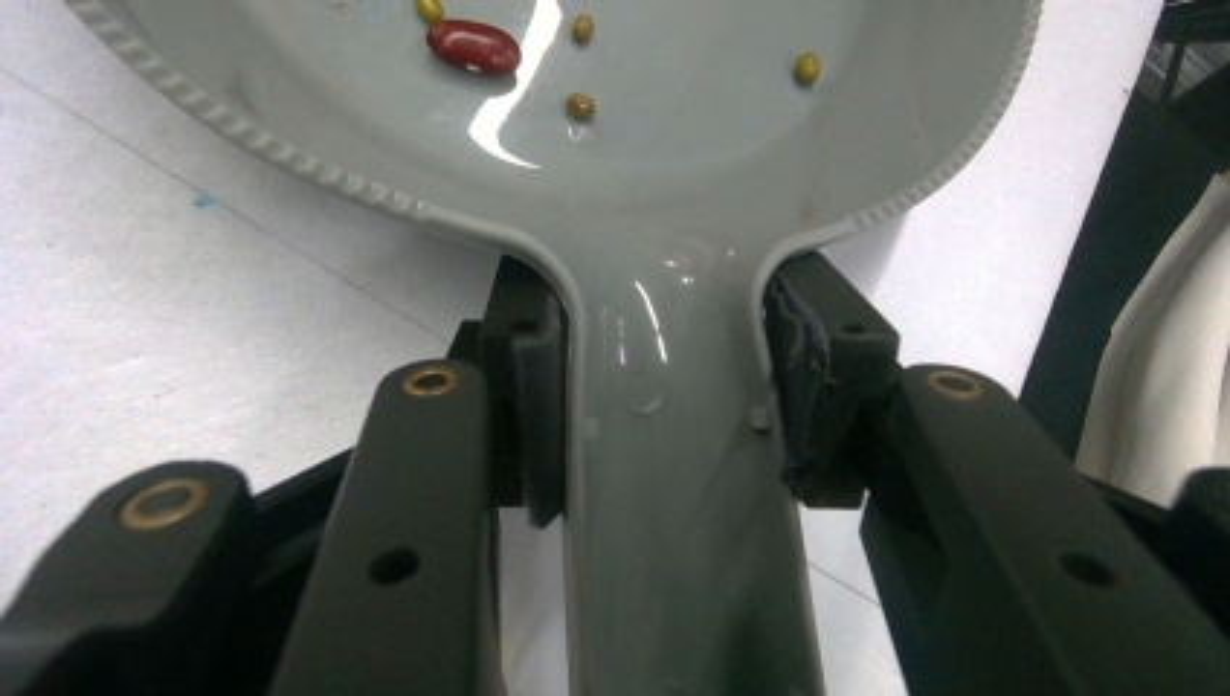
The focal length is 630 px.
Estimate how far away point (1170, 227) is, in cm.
29.6
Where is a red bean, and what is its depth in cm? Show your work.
Position in the image: (471, 44)
Edge pixels: (427, 35), (517, 57)
Span in pixels = √((517 - 427)² + (57 - 35)²) = 93 px
True span ≈ 1.5 cm
Depth = focal length × true span / span in pixels = 630 × 1.5 / 93 = 10.2 cm
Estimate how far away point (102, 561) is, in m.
0.05
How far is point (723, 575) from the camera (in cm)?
7.8
